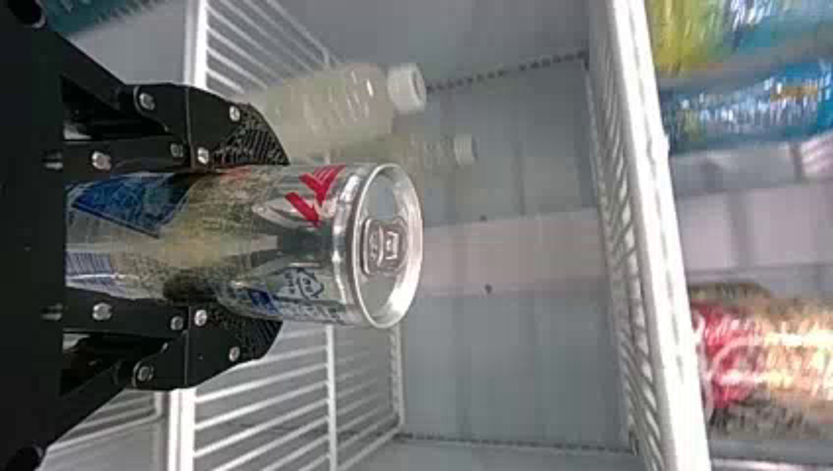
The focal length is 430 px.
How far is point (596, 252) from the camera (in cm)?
50.7
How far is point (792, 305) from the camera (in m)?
0.196
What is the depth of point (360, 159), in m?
0.466
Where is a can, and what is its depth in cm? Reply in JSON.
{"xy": [287, 242], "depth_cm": 11.7}
